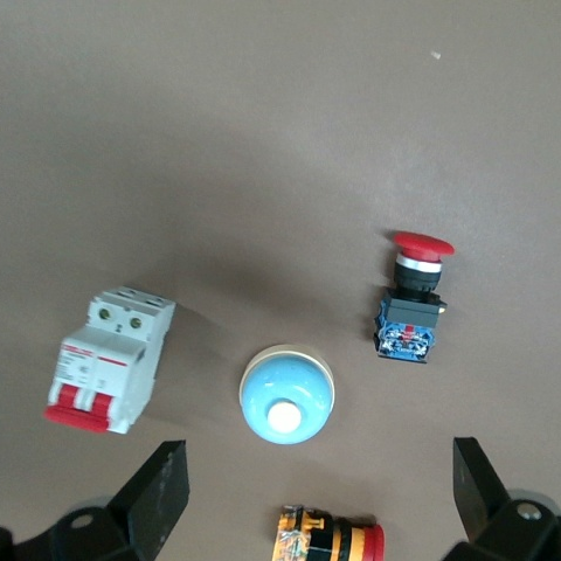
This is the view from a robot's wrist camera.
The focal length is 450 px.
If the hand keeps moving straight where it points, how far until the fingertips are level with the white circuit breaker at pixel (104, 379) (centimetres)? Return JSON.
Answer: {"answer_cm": 7.3}
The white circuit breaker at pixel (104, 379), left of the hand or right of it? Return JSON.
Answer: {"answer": "left"}
